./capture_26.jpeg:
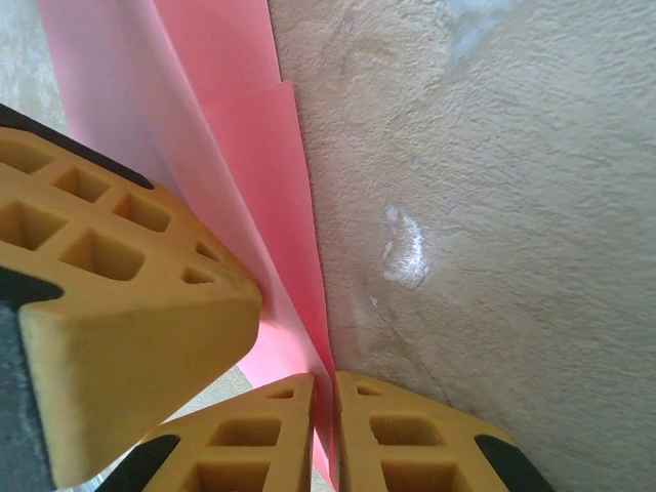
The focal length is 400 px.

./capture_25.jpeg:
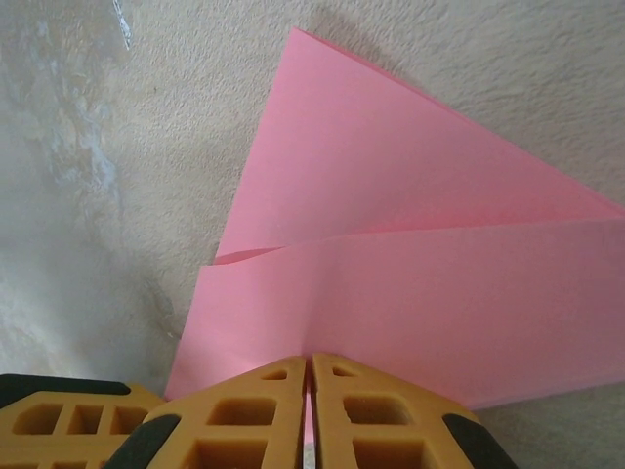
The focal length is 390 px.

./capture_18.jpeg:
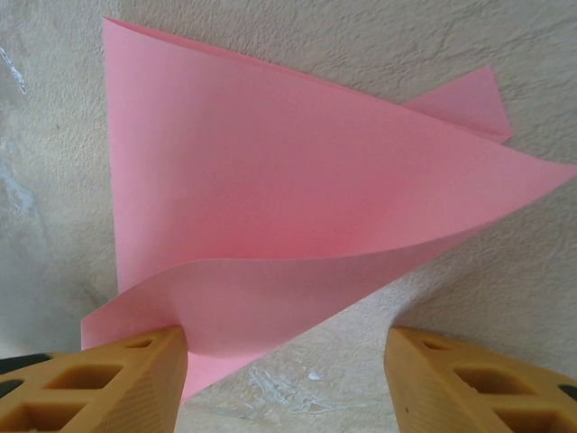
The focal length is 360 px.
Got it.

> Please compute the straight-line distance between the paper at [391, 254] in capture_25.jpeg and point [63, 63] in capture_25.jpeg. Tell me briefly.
About 11.0 cm.
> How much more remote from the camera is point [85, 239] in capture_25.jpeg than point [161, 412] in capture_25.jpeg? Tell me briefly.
Roughly 7.2 cm farther from the camera.
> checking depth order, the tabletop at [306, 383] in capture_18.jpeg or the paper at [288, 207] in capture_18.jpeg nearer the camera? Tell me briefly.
The paper, by the look of it.
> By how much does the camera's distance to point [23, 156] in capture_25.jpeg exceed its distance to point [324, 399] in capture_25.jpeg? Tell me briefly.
Roughly 7.4 cm.
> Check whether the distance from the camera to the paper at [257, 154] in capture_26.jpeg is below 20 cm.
yes
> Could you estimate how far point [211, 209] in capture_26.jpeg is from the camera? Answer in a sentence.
Point [211, 209] in capture_26.jpeg sits about 9.3 cm away.
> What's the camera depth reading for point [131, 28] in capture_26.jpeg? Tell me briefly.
Looks like 9.9 cm.
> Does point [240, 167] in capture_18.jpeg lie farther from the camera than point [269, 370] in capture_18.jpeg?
no
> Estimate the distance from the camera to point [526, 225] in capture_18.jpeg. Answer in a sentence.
I'd say 6.8 cm.
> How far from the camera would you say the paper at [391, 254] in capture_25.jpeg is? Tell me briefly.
6.9 cm.
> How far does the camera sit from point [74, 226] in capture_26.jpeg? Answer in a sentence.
Point [74, 226] in capture_26.jpeg sits about 6.3 cm away.
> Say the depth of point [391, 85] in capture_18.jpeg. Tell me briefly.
Maybe 6.5 cm.
